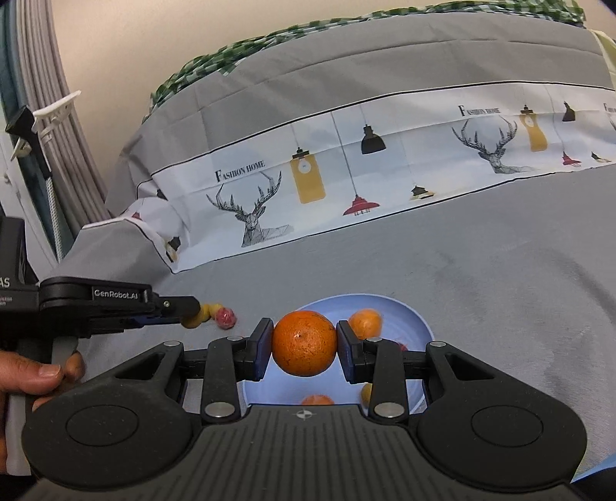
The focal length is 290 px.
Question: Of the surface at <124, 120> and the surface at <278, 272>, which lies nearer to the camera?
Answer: the surface at <278, 272>

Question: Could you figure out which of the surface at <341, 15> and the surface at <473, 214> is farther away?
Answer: the surface at <341, 15>

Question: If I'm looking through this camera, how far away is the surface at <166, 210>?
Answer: ~66.3 centimetres

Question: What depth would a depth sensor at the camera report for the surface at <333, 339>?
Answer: ~12.7 centimetres

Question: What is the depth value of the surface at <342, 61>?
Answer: ~56.4 centimetres

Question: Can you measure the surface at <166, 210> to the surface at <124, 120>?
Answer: ~52.3 centimetres

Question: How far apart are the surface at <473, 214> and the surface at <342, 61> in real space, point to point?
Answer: ~45.4 centimetres

